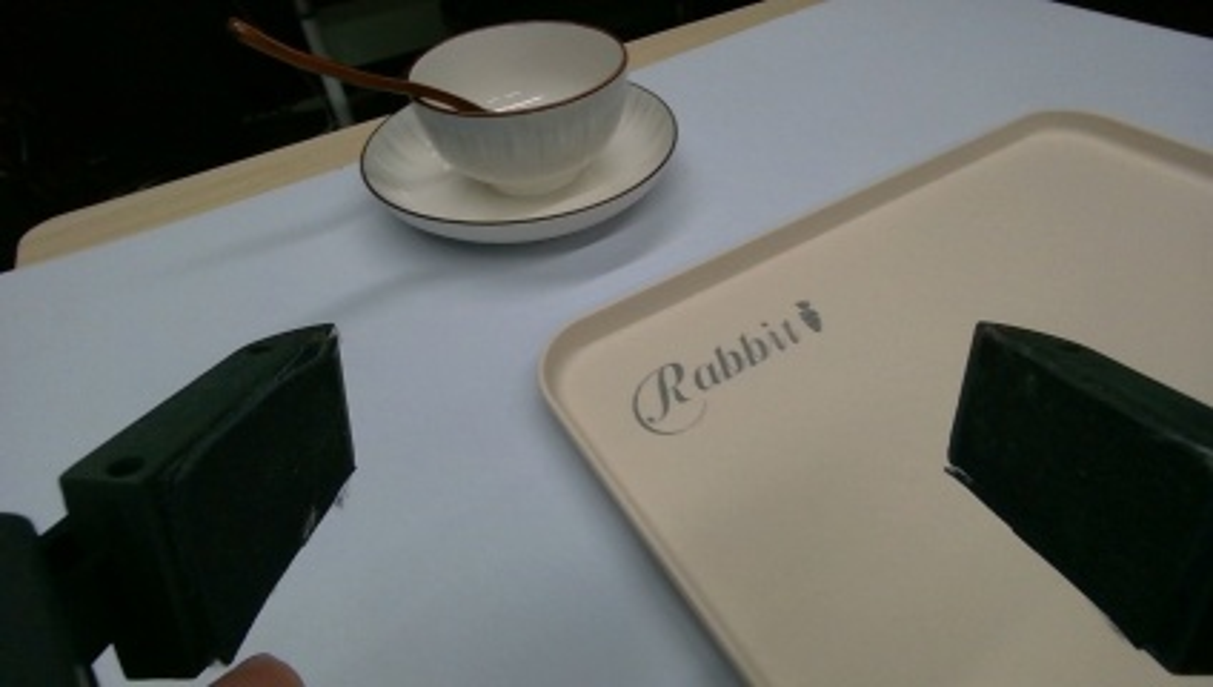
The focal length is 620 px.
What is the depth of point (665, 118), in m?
0.36
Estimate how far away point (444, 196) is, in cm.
36.0
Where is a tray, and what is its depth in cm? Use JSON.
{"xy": [750, 390], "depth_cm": 25.3}
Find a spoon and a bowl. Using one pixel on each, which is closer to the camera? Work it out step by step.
Spoon: at (318, 67), depth: about 26.4 cm
Bowl: at (536, 70), depth: about 36.6 cm
Depths: 26.4 < 36.6
Closer to the camera: spoon
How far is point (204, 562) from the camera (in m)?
0.06
